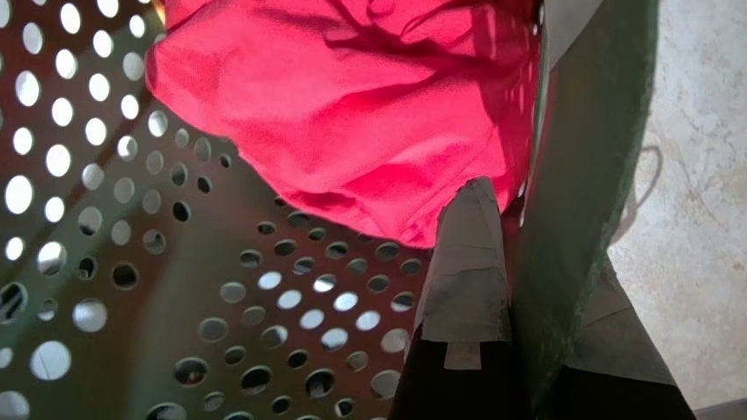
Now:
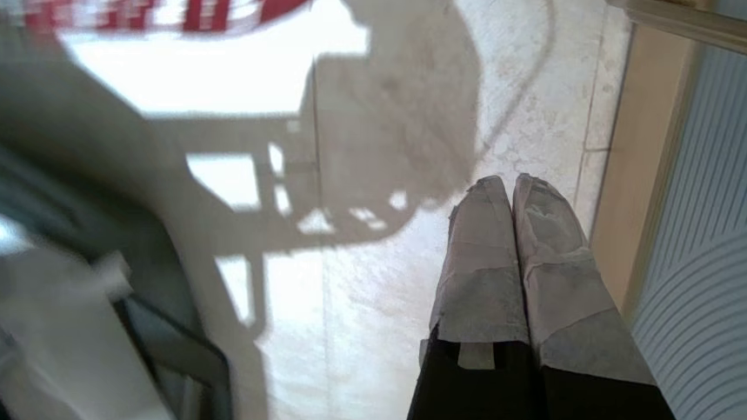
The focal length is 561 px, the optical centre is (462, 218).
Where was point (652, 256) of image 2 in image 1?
out of view
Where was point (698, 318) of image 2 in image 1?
out of view
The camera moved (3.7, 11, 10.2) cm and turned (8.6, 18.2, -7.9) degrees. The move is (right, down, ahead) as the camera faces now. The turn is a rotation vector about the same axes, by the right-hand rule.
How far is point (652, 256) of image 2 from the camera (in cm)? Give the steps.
Same point in image 1: out of view, so can't triangulate
Depth: about 68.6 cm
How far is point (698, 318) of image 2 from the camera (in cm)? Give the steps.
Same point in image 1: out of view, so can't triangulate
Depth: about 61.4 cm
